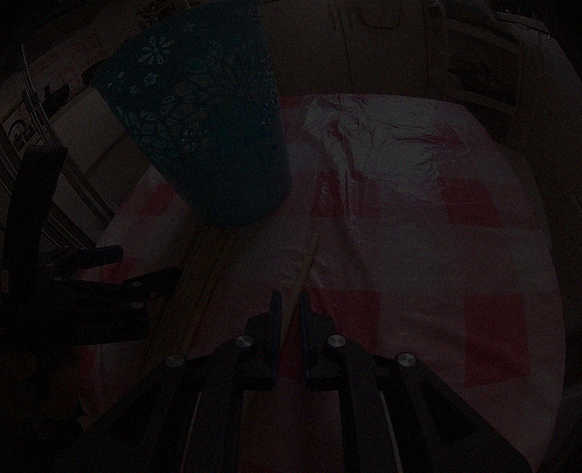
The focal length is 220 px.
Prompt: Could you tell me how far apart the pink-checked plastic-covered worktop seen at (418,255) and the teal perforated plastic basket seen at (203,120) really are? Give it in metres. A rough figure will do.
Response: 0.15 m.

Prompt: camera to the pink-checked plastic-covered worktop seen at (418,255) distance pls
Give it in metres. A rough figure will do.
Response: 0.13 m.

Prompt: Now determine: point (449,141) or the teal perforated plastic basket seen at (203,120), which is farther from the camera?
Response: Point (449,141).

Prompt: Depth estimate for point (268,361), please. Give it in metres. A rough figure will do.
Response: 0.07 m.

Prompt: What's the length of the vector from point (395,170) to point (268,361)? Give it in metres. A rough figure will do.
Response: 0.18 m.

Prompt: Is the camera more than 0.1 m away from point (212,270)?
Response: Yes.

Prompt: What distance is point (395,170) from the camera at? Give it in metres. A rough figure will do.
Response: 0.18 m.

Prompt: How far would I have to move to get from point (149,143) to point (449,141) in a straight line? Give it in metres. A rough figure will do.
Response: 0.29 m.

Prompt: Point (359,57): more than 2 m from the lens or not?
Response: No.

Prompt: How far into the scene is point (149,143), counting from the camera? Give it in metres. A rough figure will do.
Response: 0.11 m.

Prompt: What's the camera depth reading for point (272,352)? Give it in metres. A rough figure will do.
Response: 0.08 m.

